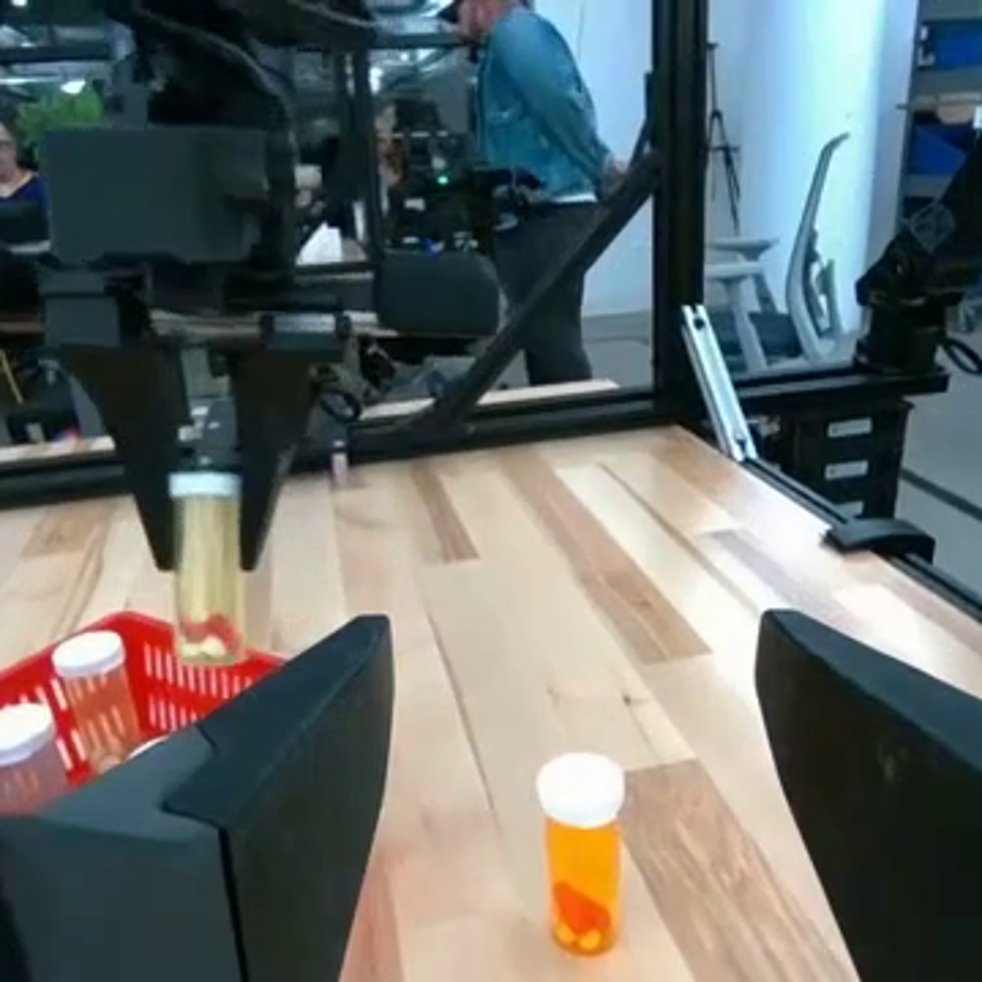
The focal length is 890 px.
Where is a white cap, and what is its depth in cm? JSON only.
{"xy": [585, 776], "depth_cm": 27.5}
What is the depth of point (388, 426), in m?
0.81
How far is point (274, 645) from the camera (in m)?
0.49
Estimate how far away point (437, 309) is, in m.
0.28
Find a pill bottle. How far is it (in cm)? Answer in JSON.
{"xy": [15, 748], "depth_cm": 29.6}
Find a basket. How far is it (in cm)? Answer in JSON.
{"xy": [178, 691], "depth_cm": 39.1}
